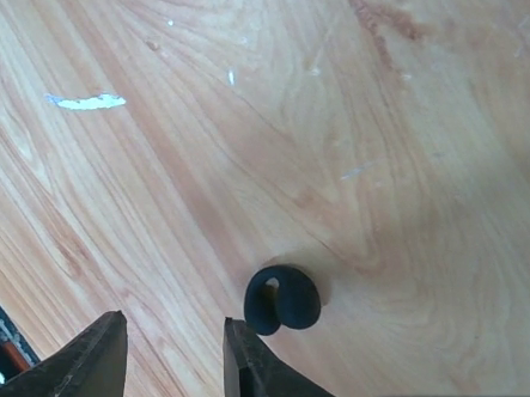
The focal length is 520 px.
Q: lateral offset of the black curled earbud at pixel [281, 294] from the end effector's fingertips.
35 mm to the right
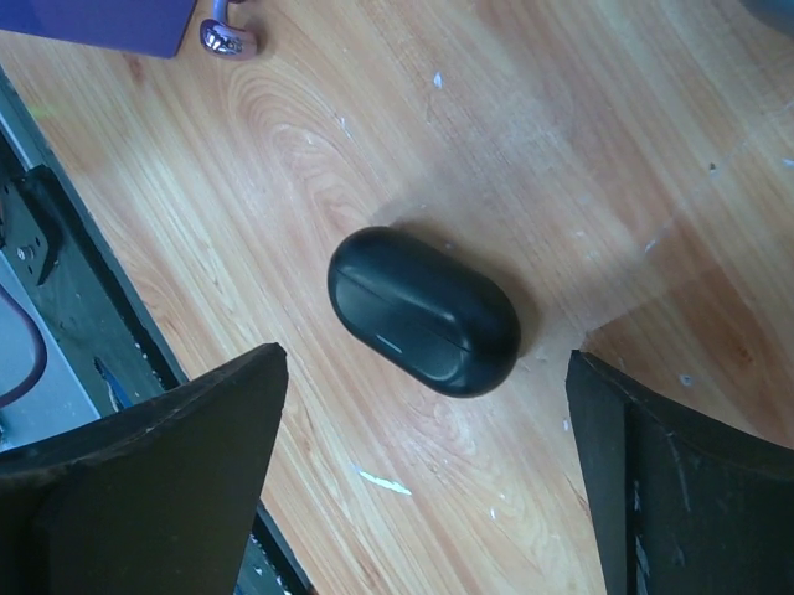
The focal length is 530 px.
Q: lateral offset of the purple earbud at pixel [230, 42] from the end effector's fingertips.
65 mm to the left
